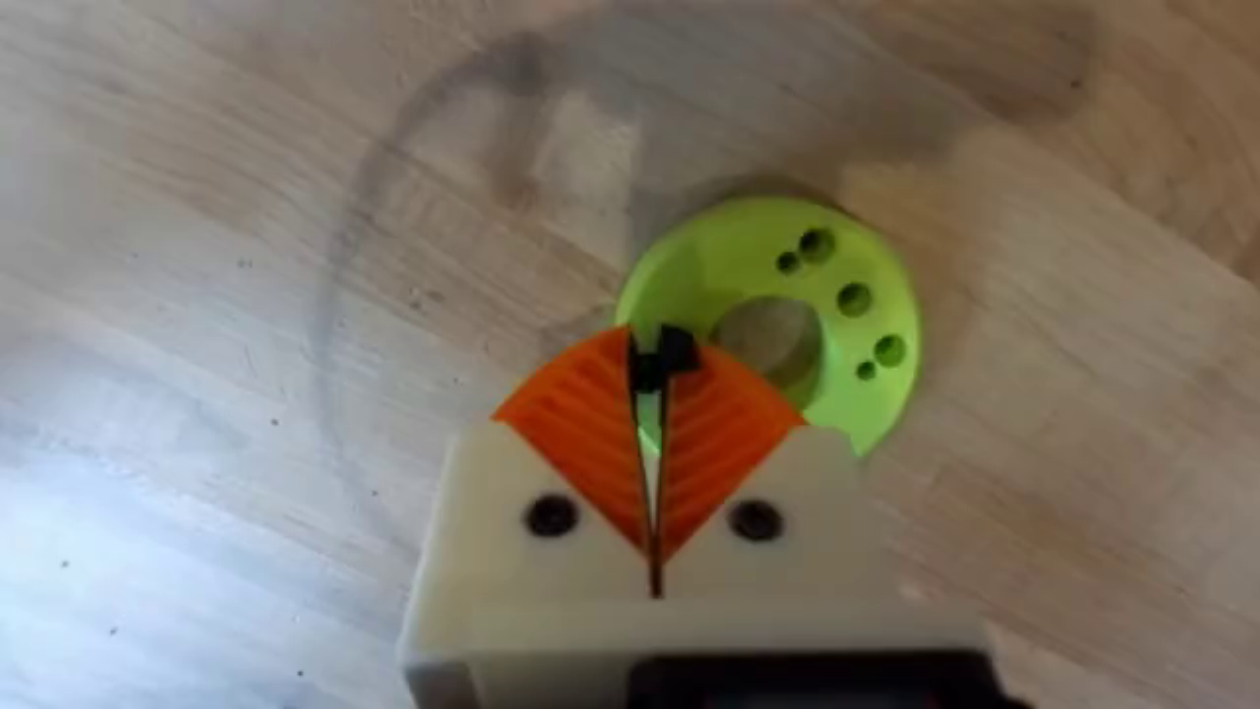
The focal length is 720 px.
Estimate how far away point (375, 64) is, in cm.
19.7
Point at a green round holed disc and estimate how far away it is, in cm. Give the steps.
Position in the image: (762, 247)
Edge pixels: (660, 238), (916, 367)
Apparent size = sqrt((916 - 660)^2 + (367 - 238)^2) = 287 px
Physical size ≈ 8.2 cm
Depth = focal length * physical size / apparent size = 720 * 8.2 / 287 = 20.6 cm
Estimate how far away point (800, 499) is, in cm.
14.5
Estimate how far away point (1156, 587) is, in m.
0.253
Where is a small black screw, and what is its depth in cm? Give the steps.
Position in the image: (554, 511)
Edge pixels: (526, 515), (577, 515)
Apparent size = 577 - 526 = 51 px
Physical size ≈ 1.0 cm
Depth = focal length * physical size / apparent size = 720 * 1.0 / 51 = 14.1 cm
